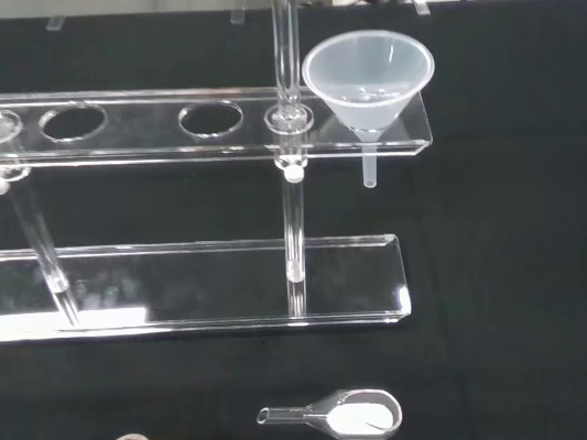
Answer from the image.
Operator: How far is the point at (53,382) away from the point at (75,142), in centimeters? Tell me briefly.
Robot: Looks like 20.0 centimeters.
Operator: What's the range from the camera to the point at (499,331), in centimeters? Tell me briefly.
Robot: Somewhere near 56.6 centimeters.
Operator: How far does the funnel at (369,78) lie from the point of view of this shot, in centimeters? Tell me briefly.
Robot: The funnel at (369,78) sits about 48.6 centimeters away.
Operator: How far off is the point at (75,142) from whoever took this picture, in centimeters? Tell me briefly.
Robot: About 46.9 centimeters from the camera.
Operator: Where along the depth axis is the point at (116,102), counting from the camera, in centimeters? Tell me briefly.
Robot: I'd say 50.0 centimeters.
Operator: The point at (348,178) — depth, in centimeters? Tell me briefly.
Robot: About 71.1 centimeters.
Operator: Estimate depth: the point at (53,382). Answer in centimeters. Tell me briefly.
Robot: Estimated at 54.3 centimeters.
